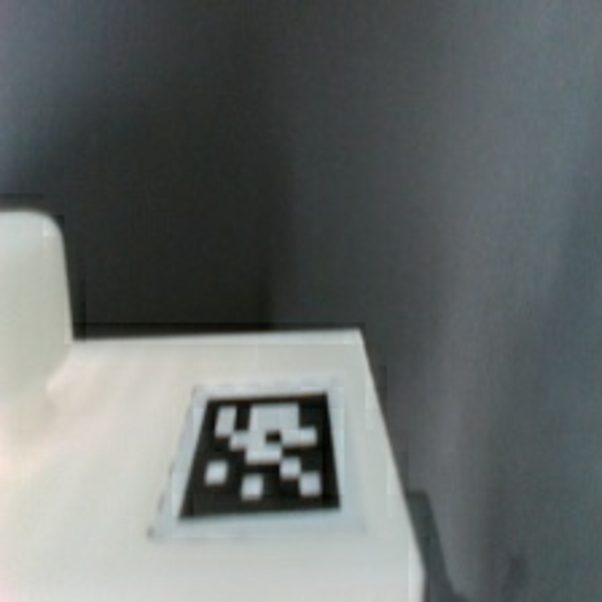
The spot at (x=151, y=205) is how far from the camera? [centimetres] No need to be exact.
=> around 10 cm
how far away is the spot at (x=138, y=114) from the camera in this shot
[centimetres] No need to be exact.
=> around 10 cm
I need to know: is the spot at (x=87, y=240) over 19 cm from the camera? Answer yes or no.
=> no
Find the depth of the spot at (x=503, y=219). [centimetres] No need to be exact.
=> around 11 cm
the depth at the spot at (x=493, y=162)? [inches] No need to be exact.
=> around 4 in
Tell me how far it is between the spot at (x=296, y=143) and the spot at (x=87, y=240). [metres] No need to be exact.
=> around 0.05 m
